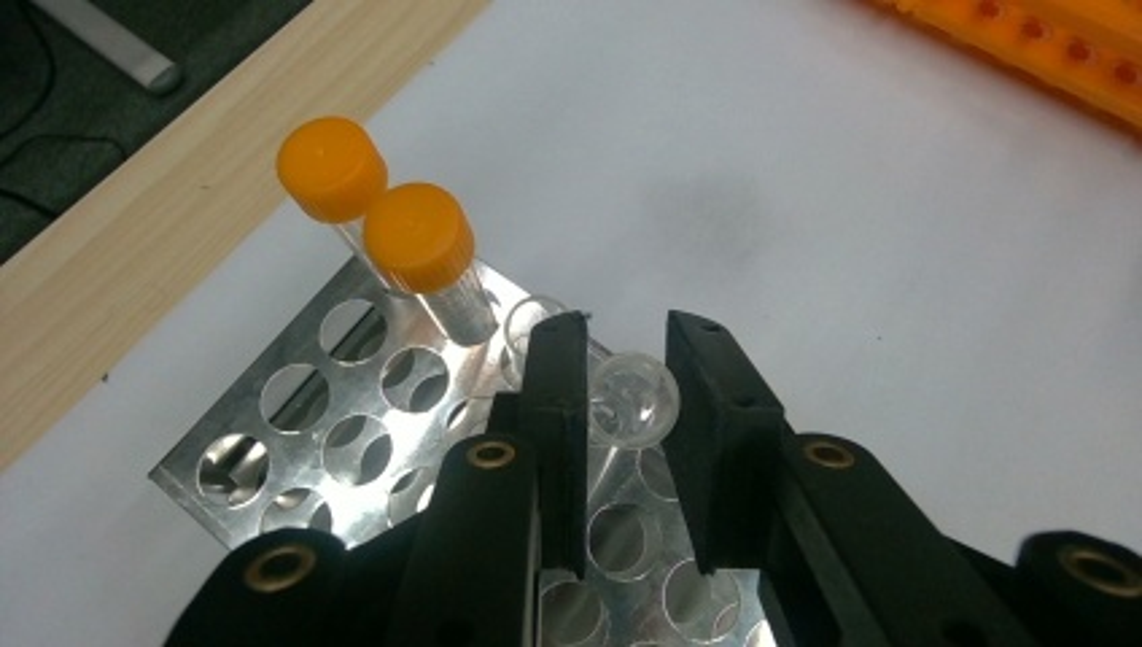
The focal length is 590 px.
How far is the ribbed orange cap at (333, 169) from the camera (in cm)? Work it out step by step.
Physical size ≈ 2.0 cm
Endpoints: (294, 196), (372, 143)
Size in pixels = √((372 − 294)² + (196 − 143)²) = 94 px
Depth = focal length × physical size / size in pixels = 590 × 2.0 / 94 = 12.6 cm
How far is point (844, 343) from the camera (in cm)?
24.3
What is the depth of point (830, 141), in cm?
27.5
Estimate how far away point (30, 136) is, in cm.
106.0
